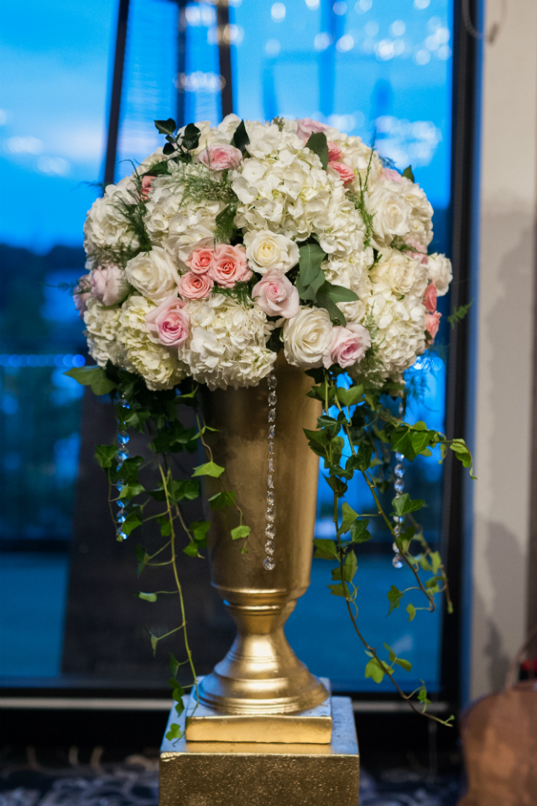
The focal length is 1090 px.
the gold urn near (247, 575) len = 0.48m.
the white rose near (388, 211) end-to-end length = 0.08m.
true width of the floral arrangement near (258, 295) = 0.50m.
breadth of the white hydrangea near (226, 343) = 0.13m.
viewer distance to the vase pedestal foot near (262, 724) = 1.43m.
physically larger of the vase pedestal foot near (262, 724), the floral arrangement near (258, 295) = The floral arrangement.
